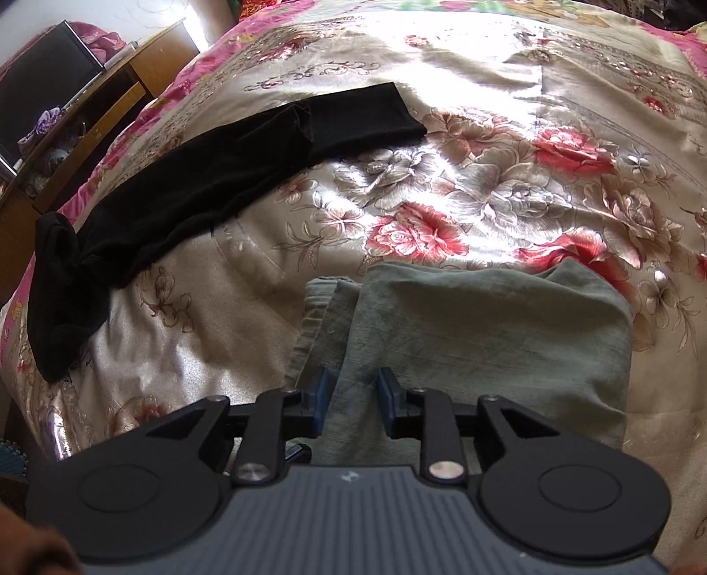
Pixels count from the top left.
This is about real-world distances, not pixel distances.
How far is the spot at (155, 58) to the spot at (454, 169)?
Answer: Approx. 139.1 cm
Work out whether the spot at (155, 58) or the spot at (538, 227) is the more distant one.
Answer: The spot at (155, 58)
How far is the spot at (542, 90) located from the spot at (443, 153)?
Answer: Approx. 19.7 cm
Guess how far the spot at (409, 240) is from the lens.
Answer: Approx. 24.6 cm
